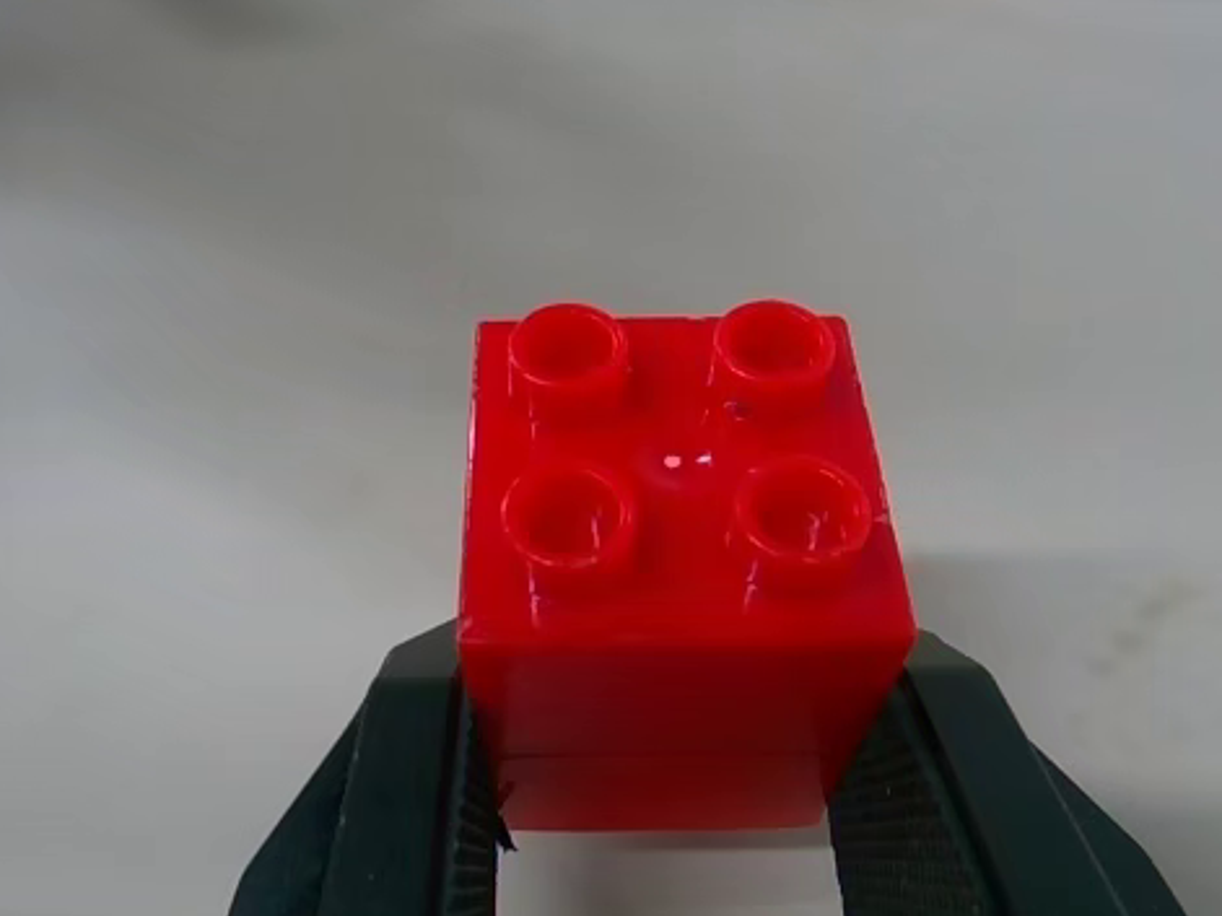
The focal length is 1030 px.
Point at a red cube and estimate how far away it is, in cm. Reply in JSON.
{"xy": [688, 629], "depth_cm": 7.1}
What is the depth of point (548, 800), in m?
0.089
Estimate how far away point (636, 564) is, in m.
0.074
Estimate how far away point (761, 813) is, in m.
0.089
